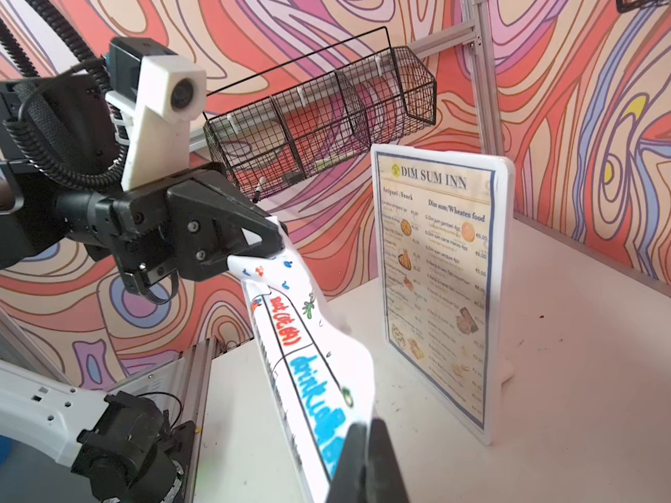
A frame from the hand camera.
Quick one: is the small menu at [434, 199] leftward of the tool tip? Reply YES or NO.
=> NO
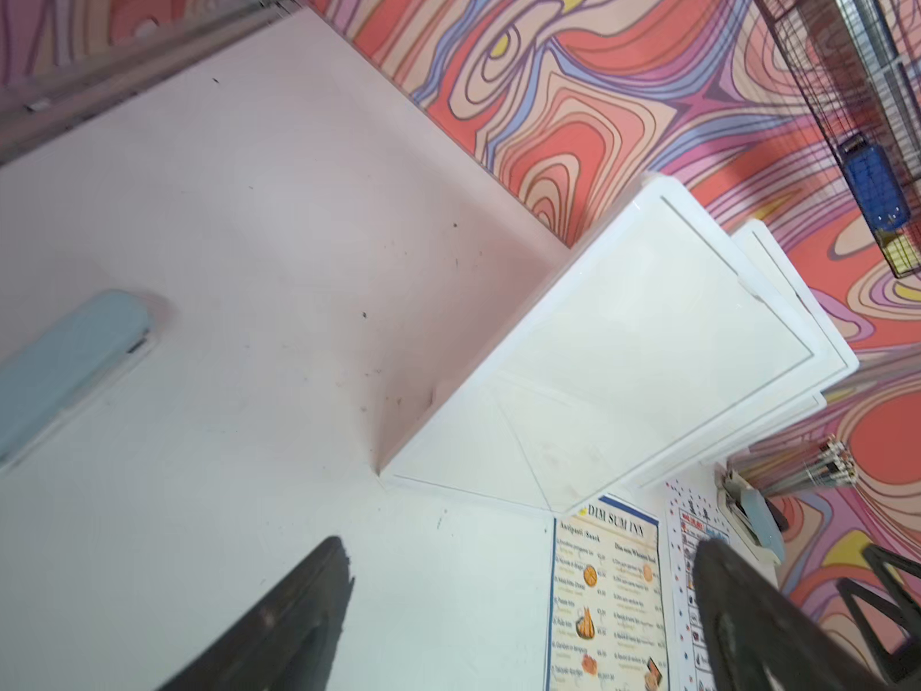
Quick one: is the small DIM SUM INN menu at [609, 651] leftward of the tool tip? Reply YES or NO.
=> NO
